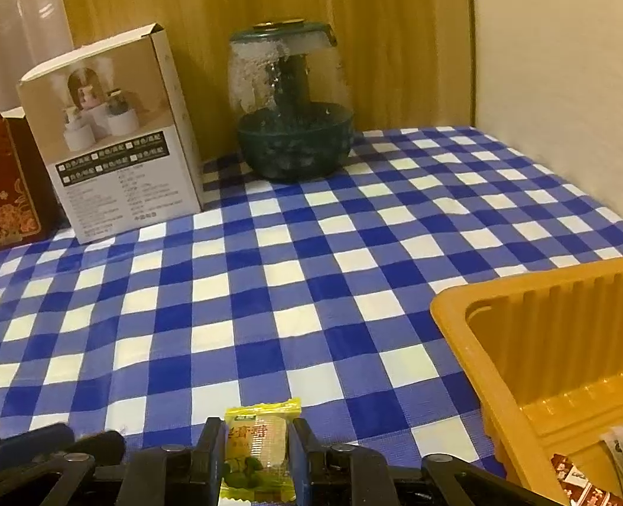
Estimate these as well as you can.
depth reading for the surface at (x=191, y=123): 493 millimeters
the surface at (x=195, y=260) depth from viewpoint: 348 millimeters
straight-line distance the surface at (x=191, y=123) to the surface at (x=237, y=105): 95 millimeters
